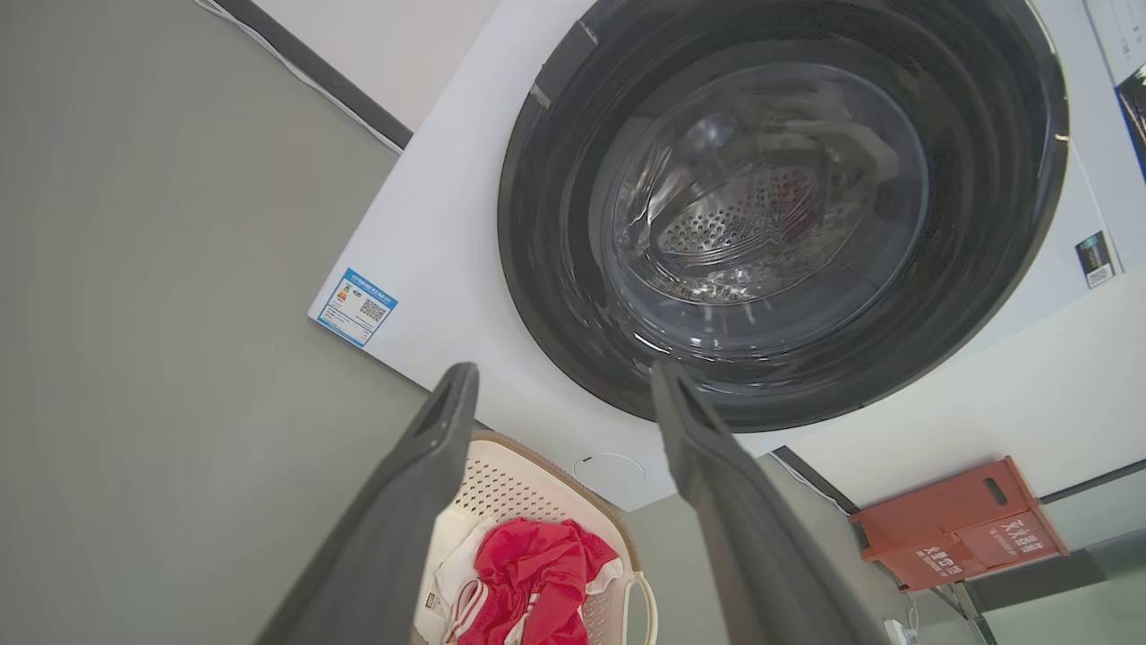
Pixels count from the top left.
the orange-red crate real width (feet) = 0.9
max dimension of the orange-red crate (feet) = 1.6
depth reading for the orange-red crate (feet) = 4.0
